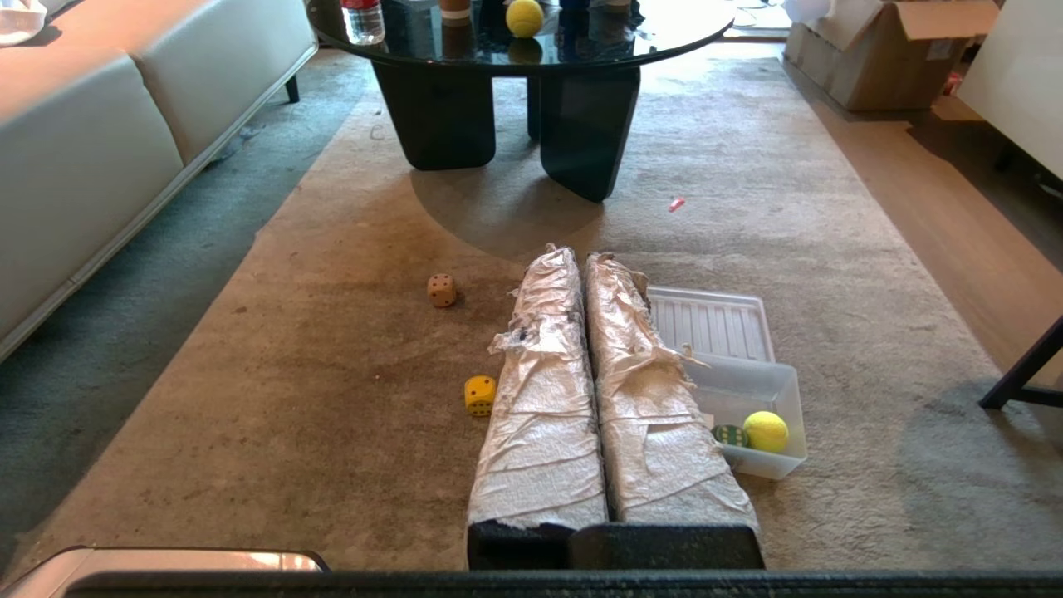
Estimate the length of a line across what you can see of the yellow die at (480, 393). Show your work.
Actual span ≈ 6.6 cm
Opposite edges: (480, 375), (480, 416)
Span in the image = 416 - 375 = 41 px
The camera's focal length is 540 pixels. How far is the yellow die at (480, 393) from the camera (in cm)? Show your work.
Distance from the camera = focal length * actual span / span in the image = 540 * 6.6 / 41 = 86.9 cm
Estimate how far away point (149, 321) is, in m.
1.054
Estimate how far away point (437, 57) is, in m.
0.906
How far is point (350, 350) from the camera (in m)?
0.997
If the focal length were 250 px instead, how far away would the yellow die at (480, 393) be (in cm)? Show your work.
Distance from the camera = focal length * actual span / span in the image = 250 * 6.6 / 41 = 40.2 cm
